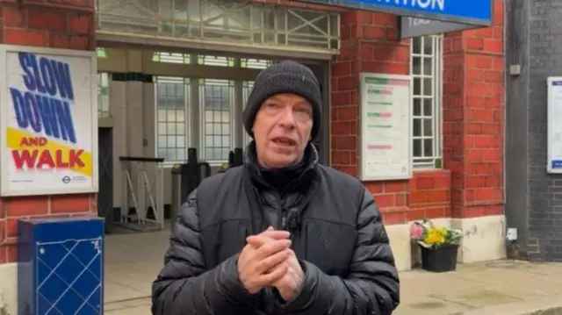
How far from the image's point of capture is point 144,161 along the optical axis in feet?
38.5

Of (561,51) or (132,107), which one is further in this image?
(132,107)

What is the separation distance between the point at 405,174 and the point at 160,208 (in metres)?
4.62

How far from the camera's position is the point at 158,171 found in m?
11.6

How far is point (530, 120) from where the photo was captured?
9.64 meters

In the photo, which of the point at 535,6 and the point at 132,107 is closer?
the point at 535,6

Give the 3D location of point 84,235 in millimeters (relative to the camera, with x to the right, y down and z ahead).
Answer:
(-1557, 620, 5703)

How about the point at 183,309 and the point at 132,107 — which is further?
the point at 132,107

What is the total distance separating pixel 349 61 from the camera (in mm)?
8344

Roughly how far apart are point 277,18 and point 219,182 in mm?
5776

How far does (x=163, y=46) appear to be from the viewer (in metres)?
7.13

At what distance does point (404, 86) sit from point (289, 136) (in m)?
6.56

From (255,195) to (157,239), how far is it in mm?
8444

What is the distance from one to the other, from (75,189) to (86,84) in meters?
0.91

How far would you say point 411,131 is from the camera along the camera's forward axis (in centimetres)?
866

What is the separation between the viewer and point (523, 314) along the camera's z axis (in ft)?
22.2

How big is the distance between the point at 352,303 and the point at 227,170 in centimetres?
65

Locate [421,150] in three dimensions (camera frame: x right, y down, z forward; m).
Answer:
(1.85, -0.09, 9.49)

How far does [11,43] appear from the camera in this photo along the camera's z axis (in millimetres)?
5844

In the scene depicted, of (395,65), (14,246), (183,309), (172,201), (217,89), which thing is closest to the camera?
(183,309)

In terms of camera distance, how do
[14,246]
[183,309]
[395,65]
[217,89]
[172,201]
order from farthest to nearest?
[217,89] > [172,201] > [395,65] > [14,246] > [183,309]

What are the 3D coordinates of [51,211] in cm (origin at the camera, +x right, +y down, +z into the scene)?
(-194, 45, 606)

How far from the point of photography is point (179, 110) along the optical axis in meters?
13.8
